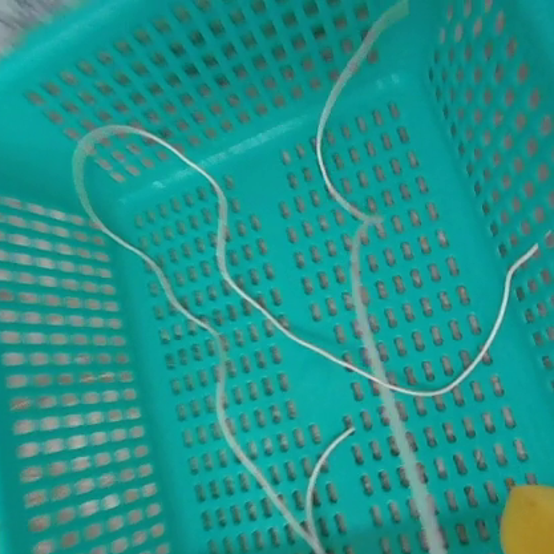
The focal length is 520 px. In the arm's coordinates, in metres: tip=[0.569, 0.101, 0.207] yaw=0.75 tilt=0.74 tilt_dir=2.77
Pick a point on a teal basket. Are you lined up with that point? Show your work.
Teal basket: pixel (484, 132)
Where the gripper would land if lowered straight down: (380, 458)
Gap right in the picture ≈ 0.059 m
Gap up in the picture ≈ 0.135 m
Picture right, in the arm's axes = (cos(yaw), sin(yaw)) = (cos(0.75), sin(0.75)) = (0.732, 0.682)
Picture up, in the arm's axes = (-sin(yaw), cos(yaw)) = (-0.682, 0.732)
Move = gap right × picture right + gap up × picture up = 0.059 × (0.732, 0.682) + 0.135 × (-0.682, 0.732) = (-0.049, 0.139) m
Target = tip + move = (0.569, 0.101) + (-0.049, 0.139) = (0.520, 0.240) m
Length of the move = √((-0.049)² + 0.139²) = 0.147 m
Lined up (within 0.02 m)? 0.147 ≥ 0.02, so no
